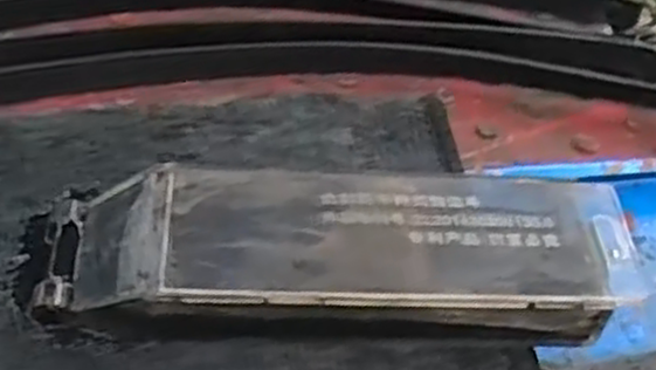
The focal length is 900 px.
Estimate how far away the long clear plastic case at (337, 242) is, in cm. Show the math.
Edges: (45, 242), (636, 265)
Actual size ≈ 15.4 cm
Size in the image = √((636 − 45)² + (265 − 242)²) = 591 px
Depth = focal length × actual size ÷ size in the image = 900 × 15.4 ÷ 591 = 23.5 cm
